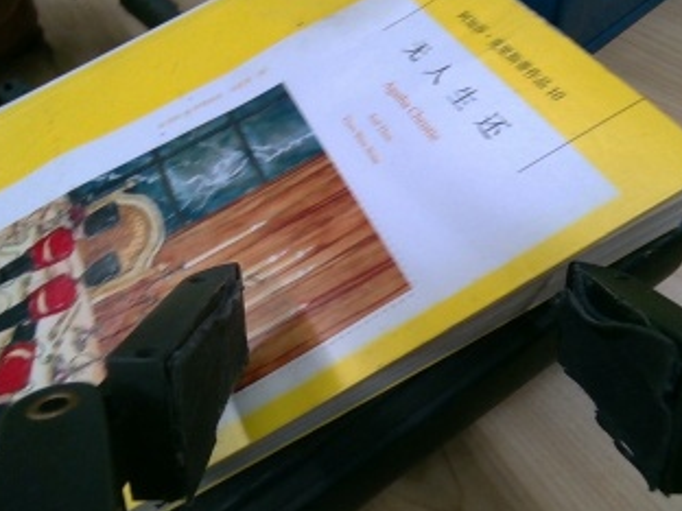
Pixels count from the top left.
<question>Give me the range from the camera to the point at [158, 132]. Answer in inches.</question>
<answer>I'd say 6.4 in.</answer>
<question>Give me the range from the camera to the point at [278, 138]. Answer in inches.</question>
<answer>I'd say 5.8 in.</answer>
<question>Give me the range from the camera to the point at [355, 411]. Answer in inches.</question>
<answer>I'd say 4.6 in.</answer>
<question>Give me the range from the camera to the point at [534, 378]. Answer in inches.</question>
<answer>I'd say 5.6 in.</answer>
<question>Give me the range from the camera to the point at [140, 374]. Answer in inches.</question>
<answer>I'd say 2.4 in.</answer>
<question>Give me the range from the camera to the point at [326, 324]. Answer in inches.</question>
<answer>I'd say 4.6 in.</answer>
